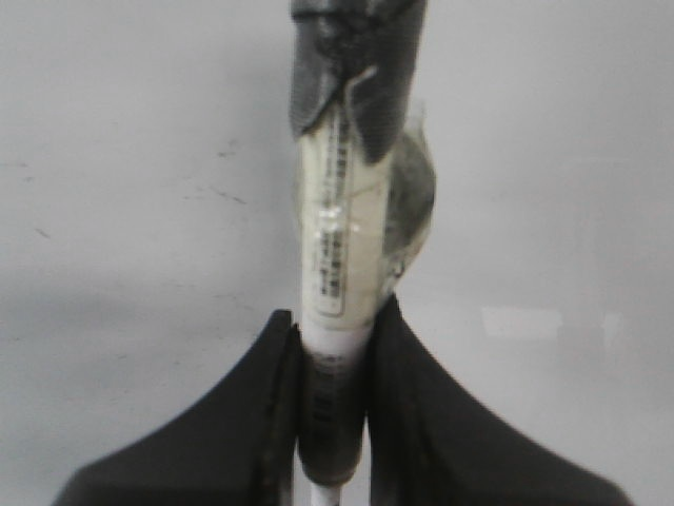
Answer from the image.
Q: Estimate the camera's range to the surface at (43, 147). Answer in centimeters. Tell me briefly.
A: Looking through the camera, the surface at (43, 147) is about 13.9 cm away.
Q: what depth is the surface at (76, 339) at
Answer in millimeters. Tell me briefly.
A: The estimated depth of the surface at (76, 339) from the camera is 169 mm.
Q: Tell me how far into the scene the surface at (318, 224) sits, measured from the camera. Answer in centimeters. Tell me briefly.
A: From the viewpoint of this photo, the surface at (318, 224) is 9.1 cm away.
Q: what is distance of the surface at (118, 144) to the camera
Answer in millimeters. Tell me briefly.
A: Looking through the camera, the surface at (118, 144) is about 139 mm away.
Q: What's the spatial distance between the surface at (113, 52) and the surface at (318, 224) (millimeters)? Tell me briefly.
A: The distance separating the surface at (113, 52) and the surface at (318, 224) is roughly 76 mm.
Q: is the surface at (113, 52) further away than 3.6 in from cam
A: Yes.
